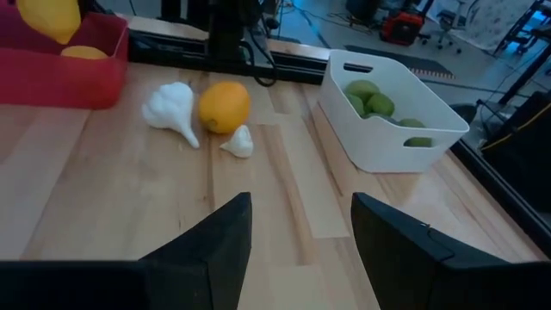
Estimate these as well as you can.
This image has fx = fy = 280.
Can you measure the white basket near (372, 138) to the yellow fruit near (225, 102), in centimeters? approx. 17.8 cm
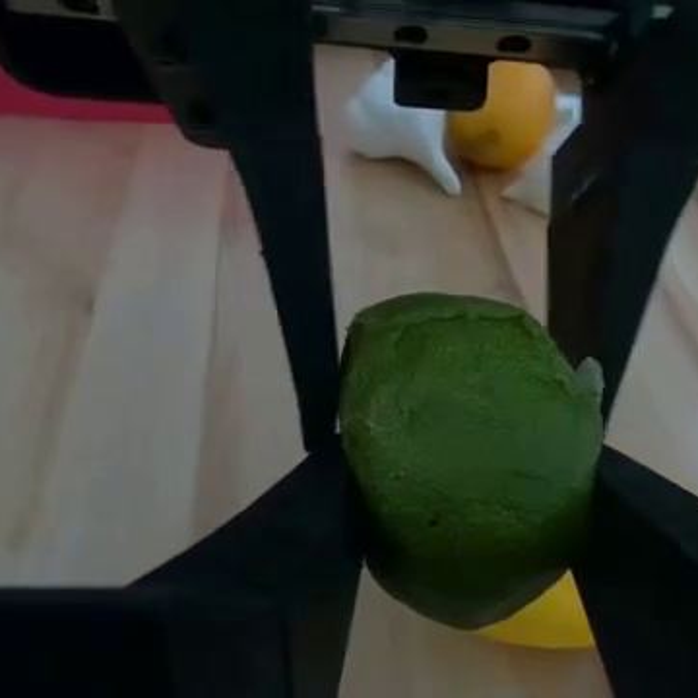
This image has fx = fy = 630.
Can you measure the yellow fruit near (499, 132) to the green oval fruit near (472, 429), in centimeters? approx. 28.7 cm
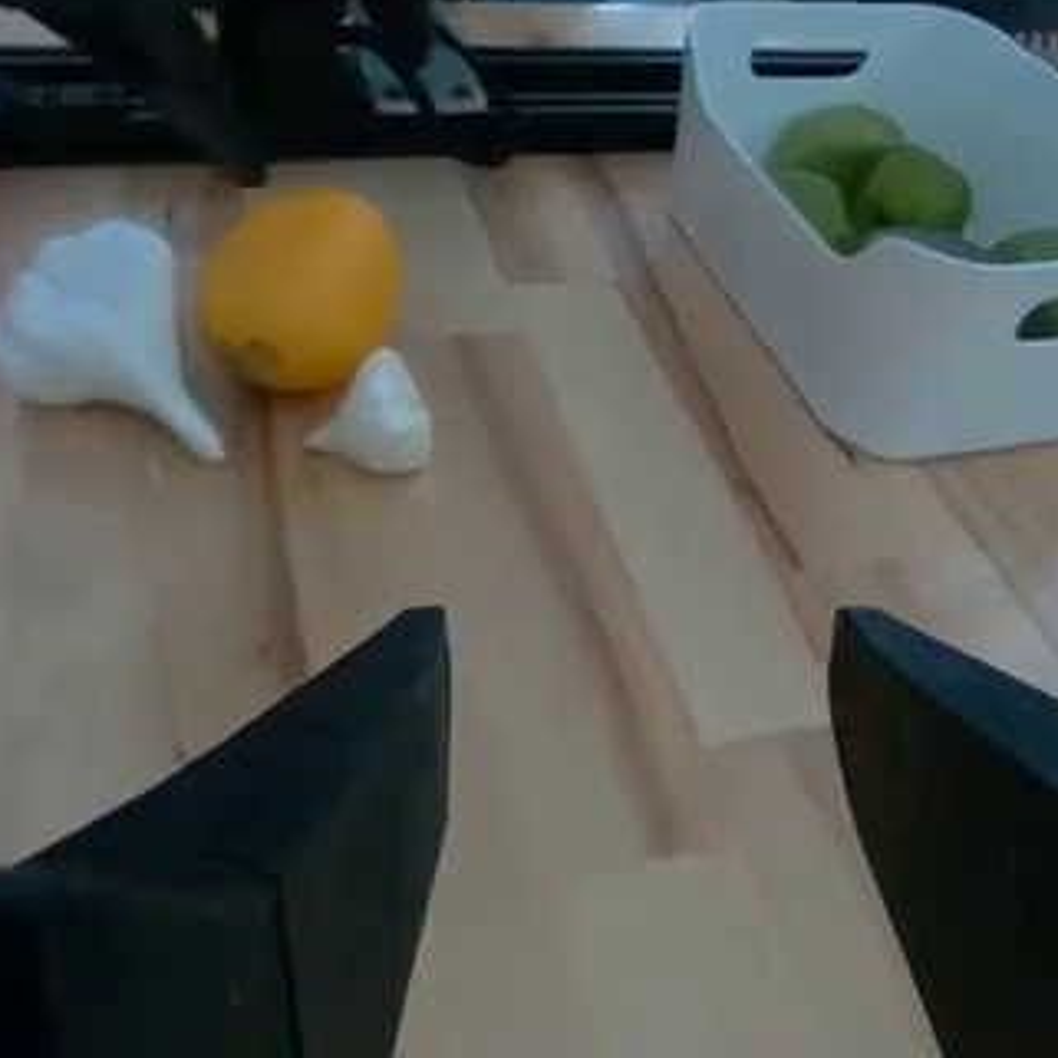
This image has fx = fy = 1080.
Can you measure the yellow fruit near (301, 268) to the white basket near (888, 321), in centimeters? approx. 17.7 cm
